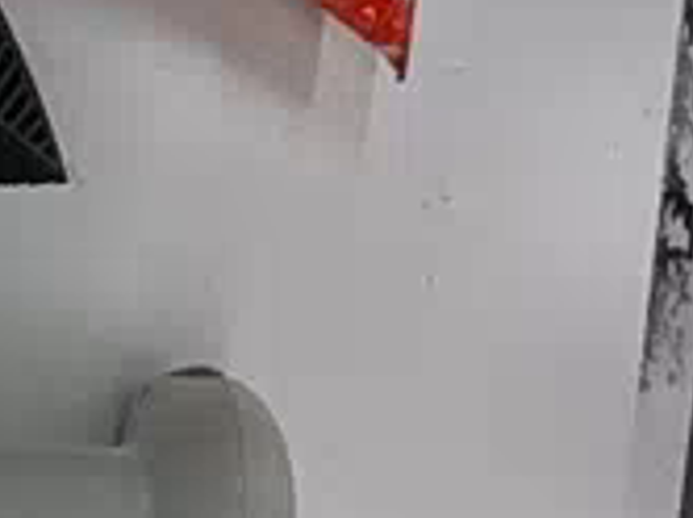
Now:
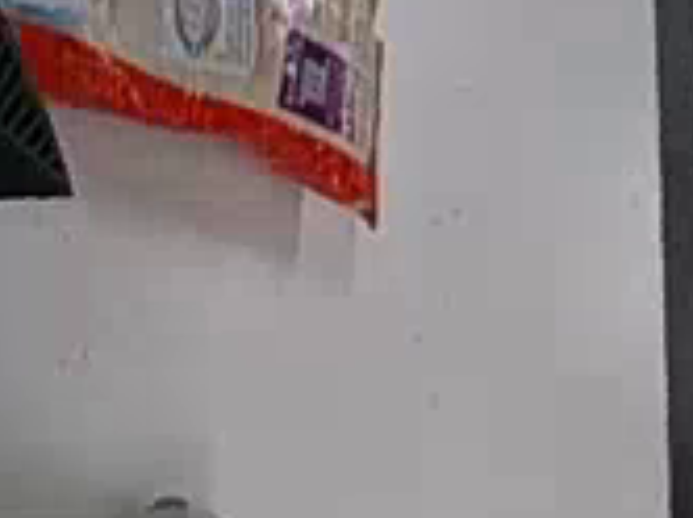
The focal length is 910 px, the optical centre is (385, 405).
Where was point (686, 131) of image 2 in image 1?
hidden
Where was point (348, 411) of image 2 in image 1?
[347, 278]
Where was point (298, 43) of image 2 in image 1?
out of view
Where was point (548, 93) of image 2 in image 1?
out of view
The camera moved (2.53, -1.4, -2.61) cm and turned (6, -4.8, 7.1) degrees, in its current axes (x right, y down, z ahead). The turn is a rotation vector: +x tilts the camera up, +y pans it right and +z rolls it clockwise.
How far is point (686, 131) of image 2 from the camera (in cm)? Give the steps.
In image 1: hidden, so can't triangulate
Estimated depth ≈ 236.4 cm
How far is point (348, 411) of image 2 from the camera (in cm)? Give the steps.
In image 1: (347, 278)
Lens distortion: small
Corrected for the turn = (347, 278) rotated by (-6, 4.8, -7.1) degrees = (414, 375)
Parallax in x = 414 − 348 = 66 px
Pixels from centre = 414 − 385 = 29 px
Depth = (focal length × move right − pixels from centre × move ahead) ÷ parallax = (910 × 2.53 − 29 × (-2.61)) ÷ 66 = (2302.3 − (-75.69)) ÷ 66 = 2377.99 ÷ 66 = 36.0 cm
